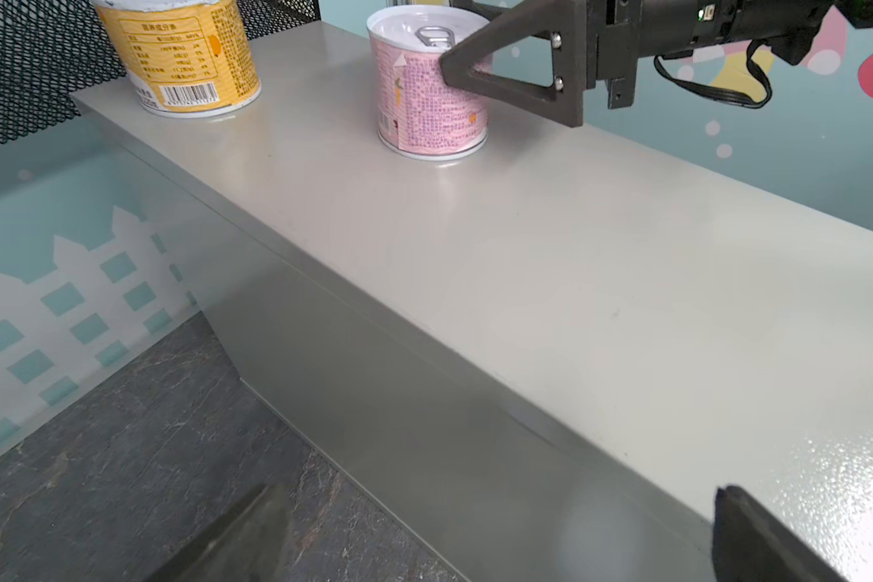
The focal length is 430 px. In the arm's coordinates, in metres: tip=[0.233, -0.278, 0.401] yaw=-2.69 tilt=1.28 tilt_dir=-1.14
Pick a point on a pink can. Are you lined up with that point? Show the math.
Pink can: at (432, 90)
Where the gripper would land if lowered straight down: (484, 573)
Error right in the picture ≈ -0.032 m
Error up in the picture ≈ 0.206 m
Picture right, in the arm's axes = (cos(yaw), sin(yaw)) = (cos(-2.69), sin(-2.69)) = (-0.900, -0.436)
Picture up, in the arm's axes = (-sin(yaw), cos(yaw)) = (0.436, -0.900)
Move = error right * picture right + error up * picture up = -0.032 * (-0.900, -0.436) + 0.206 * (0.436, -0.900) = (0.119, -0.171) m
Goal = tip + move = (0.233, -0.278) + (0.119, -0.171) = (0.352, -0.449) m
Length of the move = sqrt(0.119^2 + (-0.171)^2) = 0.208 m
Lined up (within 0.02 m)? 0.208 >= 0.02, so no
